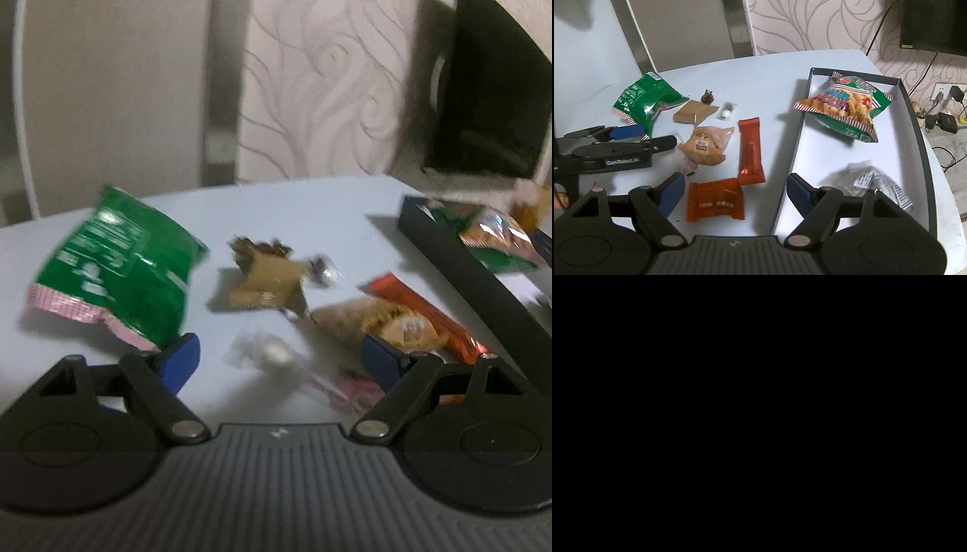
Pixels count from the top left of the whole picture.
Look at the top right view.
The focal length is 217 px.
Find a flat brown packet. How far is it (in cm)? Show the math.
Location: (693, 114)
Edges: (692, 124), (698, 101)
Span in pixels = sqrt((698 - 692)^2 + (124 - 101)^2) = 24 px
True span ≈ 4.1 cm
Depth = focal length * true span / span in pixels = 217 * 4.1 / 24 = 37.1 cm
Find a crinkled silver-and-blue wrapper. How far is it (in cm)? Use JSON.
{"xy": [872, 181], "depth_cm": 18.2}
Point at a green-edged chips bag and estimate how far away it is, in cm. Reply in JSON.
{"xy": [845, 106], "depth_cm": 23.7}
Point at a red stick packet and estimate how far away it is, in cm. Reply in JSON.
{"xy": [750, 152], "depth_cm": 28.1}
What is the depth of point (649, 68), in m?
0.66
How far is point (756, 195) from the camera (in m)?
0.25
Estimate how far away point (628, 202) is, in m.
0.08
